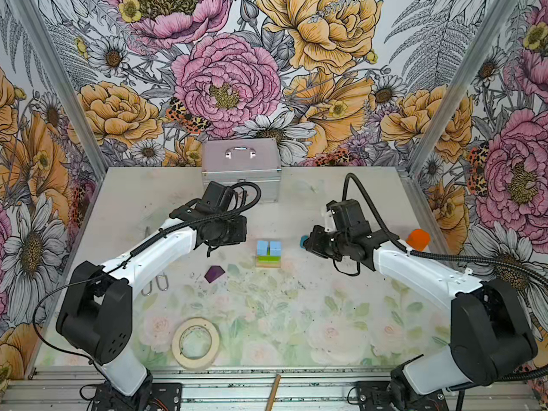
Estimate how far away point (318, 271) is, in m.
0.97
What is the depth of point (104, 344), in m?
0.45
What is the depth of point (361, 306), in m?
0.91
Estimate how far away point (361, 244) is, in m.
0.66
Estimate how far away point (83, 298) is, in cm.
46.1
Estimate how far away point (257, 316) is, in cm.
88.2
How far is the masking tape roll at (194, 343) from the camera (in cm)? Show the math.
Endpoints: (176, 325), (212, 361)
Actual span ≈ 12.6 cm
Span in the image = √((212 - 176)² + (361 - 325)²) = 51 px
Focal length ≈ 330 px
Distance from the camera = focal length × actual span / span in the image = 330 × 12.6 / 51 = 81.5 cm
